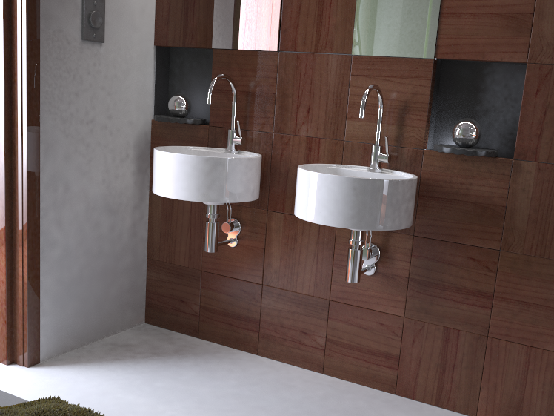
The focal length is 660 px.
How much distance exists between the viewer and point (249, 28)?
2.66m

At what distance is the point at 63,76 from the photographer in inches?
99.2

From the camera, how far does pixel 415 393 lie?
8.10 ft

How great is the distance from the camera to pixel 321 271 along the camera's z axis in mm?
2619

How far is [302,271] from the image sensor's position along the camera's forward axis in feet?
8.74

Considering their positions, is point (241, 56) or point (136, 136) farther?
point (136, 136)

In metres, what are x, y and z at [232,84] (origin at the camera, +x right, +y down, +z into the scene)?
(-0.17, -0.49, 2.64)

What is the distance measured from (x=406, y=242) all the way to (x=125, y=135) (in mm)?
1277

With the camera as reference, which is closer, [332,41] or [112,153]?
[332,41]

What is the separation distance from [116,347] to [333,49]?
5.00ft

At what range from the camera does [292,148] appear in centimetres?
263

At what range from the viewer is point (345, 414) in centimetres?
232

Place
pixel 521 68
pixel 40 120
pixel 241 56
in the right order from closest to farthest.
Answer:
pixel 521 68
pixel 40 120
pixel 241 56

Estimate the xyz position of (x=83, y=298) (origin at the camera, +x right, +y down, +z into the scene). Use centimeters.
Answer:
(-80, 38, 276)

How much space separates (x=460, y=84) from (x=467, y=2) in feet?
0.96

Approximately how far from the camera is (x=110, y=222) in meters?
2.84

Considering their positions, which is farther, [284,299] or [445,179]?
[284,299]

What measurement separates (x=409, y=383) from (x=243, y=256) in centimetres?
86

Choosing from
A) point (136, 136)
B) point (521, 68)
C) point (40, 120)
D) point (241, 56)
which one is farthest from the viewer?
point (136, 136)

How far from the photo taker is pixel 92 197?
2.73 meters

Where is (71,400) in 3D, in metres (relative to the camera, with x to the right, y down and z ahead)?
(-0.72, 0.67, 2.32)

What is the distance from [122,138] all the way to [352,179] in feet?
3.91

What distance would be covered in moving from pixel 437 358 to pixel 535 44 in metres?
1.16
